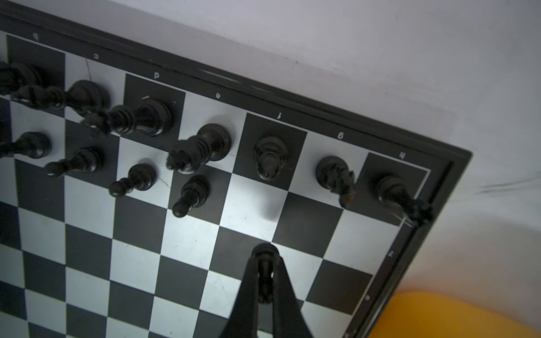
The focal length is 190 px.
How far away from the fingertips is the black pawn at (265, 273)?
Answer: The gap is 9 mm.
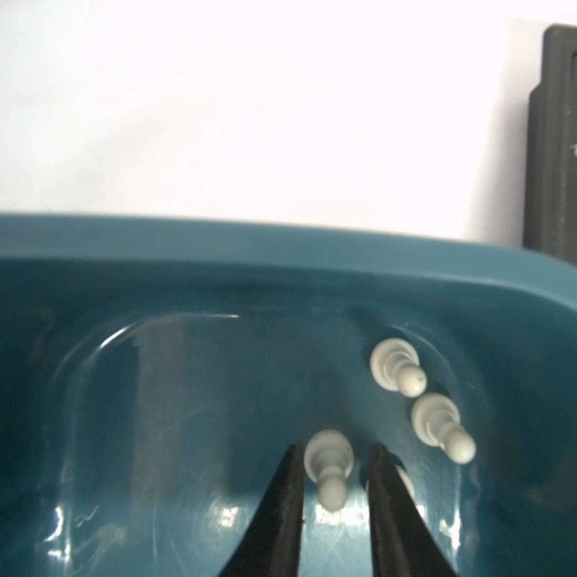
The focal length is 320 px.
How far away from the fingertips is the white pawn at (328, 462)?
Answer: The gap is 7 mm.
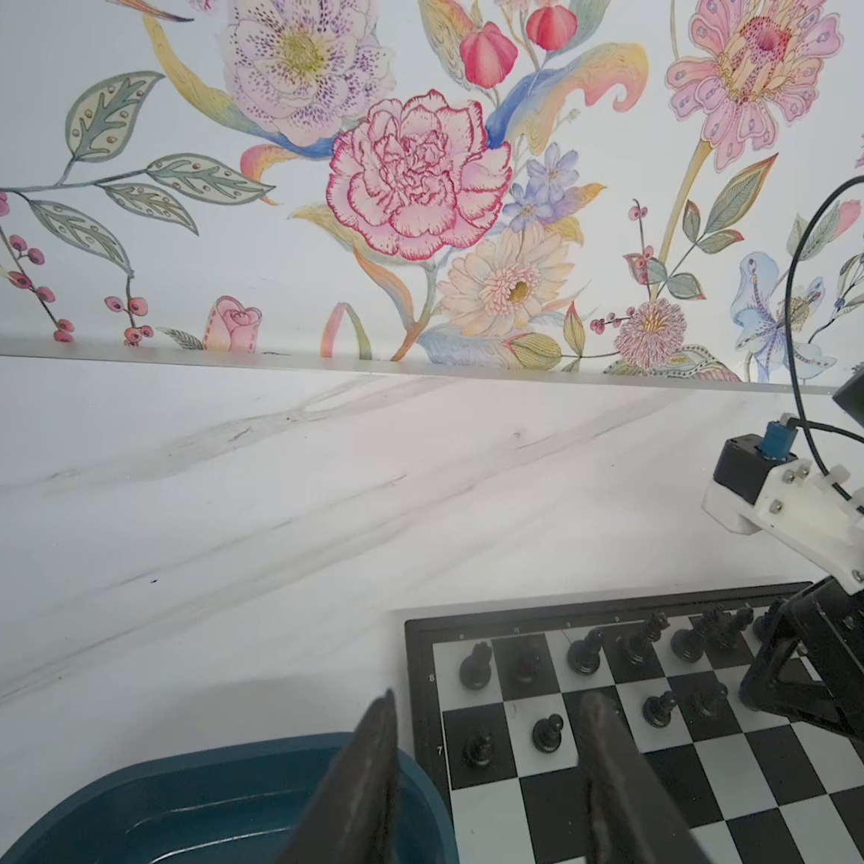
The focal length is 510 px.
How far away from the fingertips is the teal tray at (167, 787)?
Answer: The gap is 188 mm.
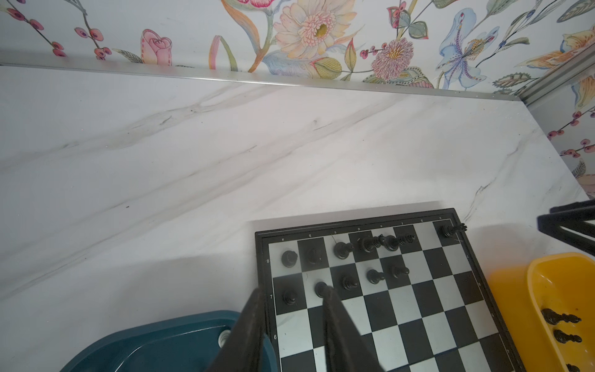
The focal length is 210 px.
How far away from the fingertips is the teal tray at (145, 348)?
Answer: The gap is 211 mm.
